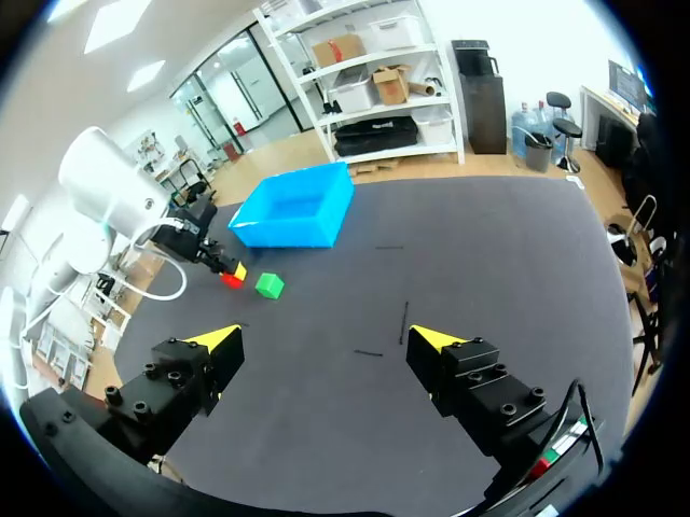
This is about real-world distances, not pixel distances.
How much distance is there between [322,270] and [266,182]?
28.9 cm

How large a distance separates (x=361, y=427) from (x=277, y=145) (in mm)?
3845

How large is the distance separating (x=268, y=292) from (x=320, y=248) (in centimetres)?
11.9

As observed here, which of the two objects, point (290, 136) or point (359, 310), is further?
point (290, 136)

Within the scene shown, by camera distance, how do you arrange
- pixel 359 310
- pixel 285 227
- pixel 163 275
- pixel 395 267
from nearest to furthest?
pixel 359 310
pixel 395 267
pixel 285 227
pixel 163 275

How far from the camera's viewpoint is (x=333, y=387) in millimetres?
237

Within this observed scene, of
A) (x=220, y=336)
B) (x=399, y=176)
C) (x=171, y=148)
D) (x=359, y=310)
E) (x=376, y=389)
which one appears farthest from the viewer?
(x=171, y=148)

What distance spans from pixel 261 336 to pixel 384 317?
0.618 ft

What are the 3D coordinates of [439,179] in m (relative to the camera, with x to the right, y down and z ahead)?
(0.212, -0.143, 0.405)

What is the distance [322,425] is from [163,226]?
1.131 ft

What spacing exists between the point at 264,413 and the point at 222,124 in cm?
470.9

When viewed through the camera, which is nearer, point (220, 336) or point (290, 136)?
point (220, 336)

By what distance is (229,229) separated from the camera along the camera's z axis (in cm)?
59.2

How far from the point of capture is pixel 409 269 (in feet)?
1.007

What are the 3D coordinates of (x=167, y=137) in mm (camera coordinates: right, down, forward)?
(-3331, -2303, 3279)

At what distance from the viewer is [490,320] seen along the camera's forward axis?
21.4 cm

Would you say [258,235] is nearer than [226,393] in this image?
No

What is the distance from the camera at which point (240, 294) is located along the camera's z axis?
40.4 cm

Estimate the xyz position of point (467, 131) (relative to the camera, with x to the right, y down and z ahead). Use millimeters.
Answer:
(1213, -1079, 1593)

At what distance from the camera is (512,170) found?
4.134 feet

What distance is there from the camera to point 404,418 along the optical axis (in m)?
0.184

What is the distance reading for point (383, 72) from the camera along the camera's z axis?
1130mm

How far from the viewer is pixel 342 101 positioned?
4.674ft
